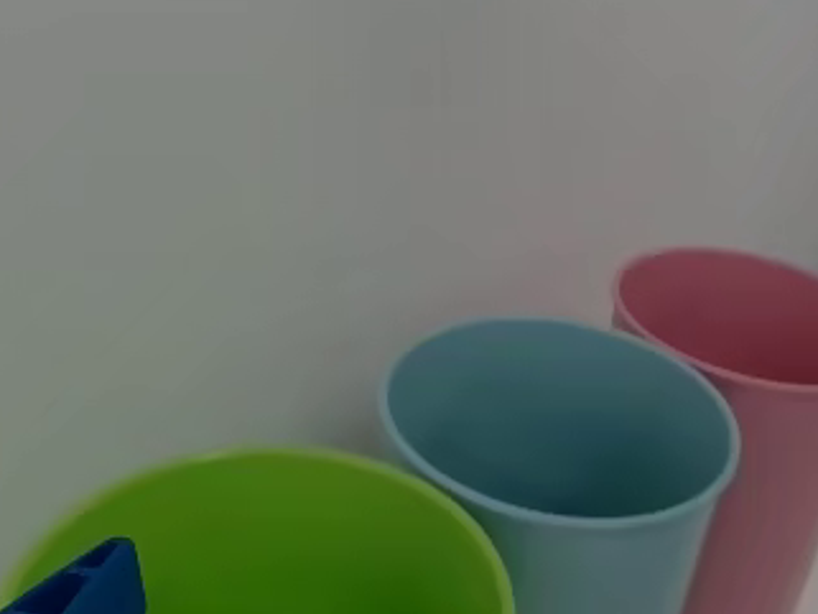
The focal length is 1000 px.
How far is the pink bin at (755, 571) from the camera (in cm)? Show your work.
Physical size ≈ 21.8 cm
Opposite edges: (745, 254), (795, 605)
Size in the image = sqrt((795 - 745)^2 + (605 - 254)^2) = 355 px
Distance from the camera = focal length * physical size / size in the image = 1000 * 21.8 / 355 = 61.4 cm
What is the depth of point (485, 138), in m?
0.59
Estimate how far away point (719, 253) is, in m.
0.64
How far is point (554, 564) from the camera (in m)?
0.40
